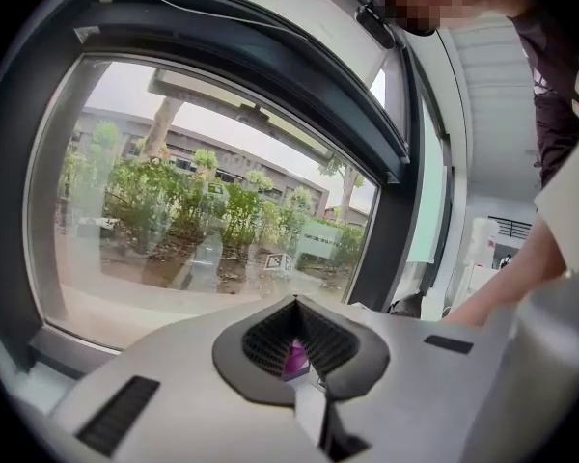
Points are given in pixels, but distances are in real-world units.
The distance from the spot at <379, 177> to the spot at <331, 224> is 214 millimetres.
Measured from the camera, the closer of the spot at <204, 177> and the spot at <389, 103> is the spot at <204, 177>.
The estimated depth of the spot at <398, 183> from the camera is 366 millimetres.
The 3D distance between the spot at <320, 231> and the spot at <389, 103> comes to 575 millimetres.
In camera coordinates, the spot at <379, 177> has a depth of 374 millimetres.
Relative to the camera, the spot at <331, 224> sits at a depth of 363 millimetres.
